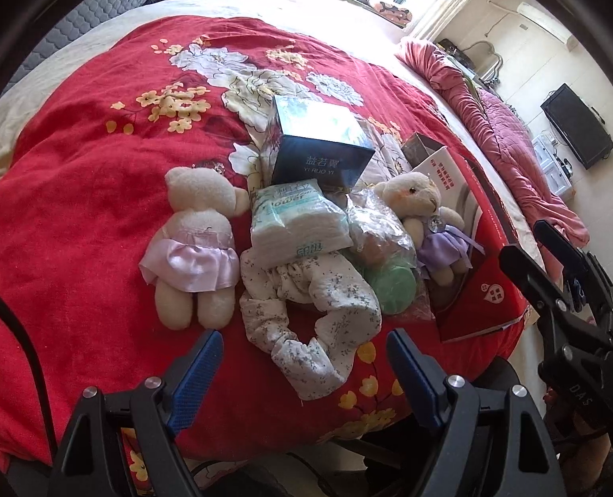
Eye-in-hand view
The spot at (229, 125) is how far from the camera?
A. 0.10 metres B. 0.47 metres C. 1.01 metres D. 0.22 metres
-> D
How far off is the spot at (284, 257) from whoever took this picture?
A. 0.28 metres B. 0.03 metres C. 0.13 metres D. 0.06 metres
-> C
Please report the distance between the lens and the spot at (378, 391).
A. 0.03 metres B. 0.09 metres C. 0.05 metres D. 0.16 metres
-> D
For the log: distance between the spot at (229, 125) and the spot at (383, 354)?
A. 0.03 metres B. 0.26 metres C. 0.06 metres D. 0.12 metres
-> B
